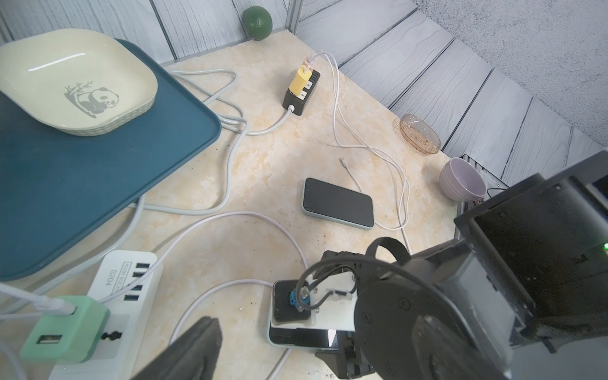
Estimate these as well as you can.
How far from the camera would you say point 176,249 is?
Options: 43.5 cm | 27.3 cm
-> 27.3 cm
What is the distance between the camera and the loose plug at 343,161?
Options: 117.5 cm | 73.8 cm | 46.3 cm
-> 46.3 cm
i need the depth for point 356,206
Options: 74.1 cm | 40.8 cm
-> 40.8 cm
